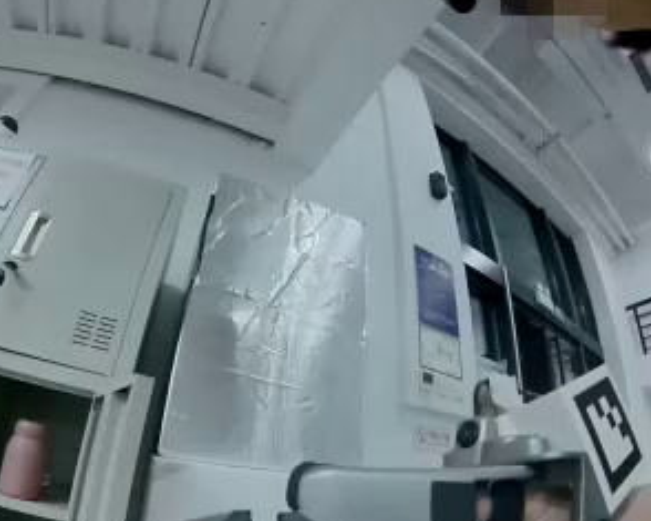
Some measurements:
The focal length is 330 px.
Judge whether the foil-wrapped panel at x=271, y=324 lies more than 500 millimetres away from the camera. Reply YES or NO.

YES

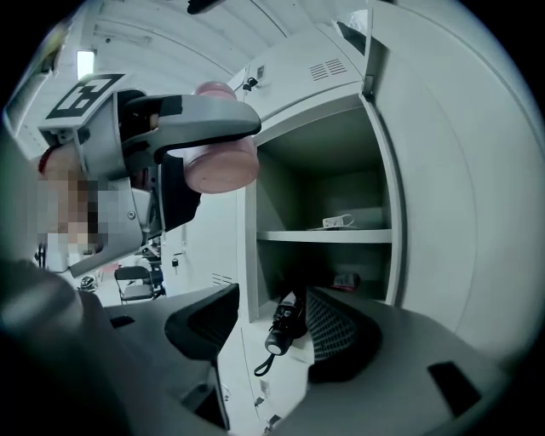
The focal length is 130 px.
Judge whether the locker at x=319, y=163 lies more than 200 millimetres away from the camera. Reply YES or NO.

YES

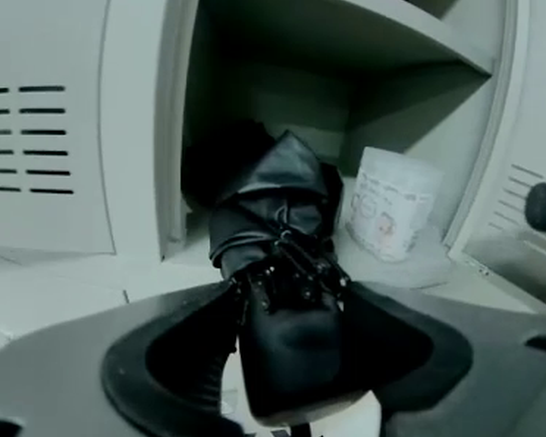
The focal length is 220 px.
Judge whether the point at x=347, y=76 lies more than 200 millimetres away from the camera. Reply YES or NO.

YES

